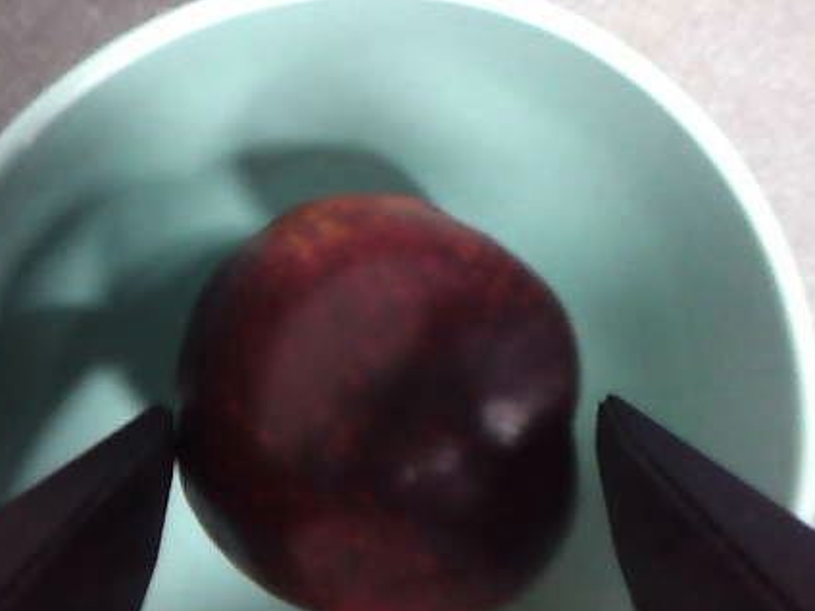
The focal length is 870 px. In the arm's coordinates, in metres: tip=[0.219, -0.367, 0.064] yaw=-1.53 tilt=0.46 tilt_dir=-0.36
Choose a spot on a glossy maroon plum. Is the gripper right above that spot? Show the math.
Glossy maroon plum: pixel (379, 408)
Where the gripper would land: (396, 426)
Offset right in the picture ≈ -0.007 m
Offset up in the picture ≈ 0.006 m
Picture right, in the arm's axes = (cos(yaw), sin(yaw)) = (cos(-1.53), sin(-1.53)) = (0.041, -0.999)
Picture up, in the arm's axes = (-sin(yaw), cos(yaw)) = (0.999, 0.041)
Move = offset right * picture right + offset up * picture up = -0.007 * (0.041, -0.999) + 0.006 * (0.999, 0.041) = (0.006, 0.007) m
New position = tip + move = (0.219, -0.367) + (0.006, 0.007) = (0.225, -0.360) m
Length of the move = sqrt(0.006^2 + 0.007^2) = 0.009 m
Lined up (within 0.02 m)? 0.009 < 0.02, so yes
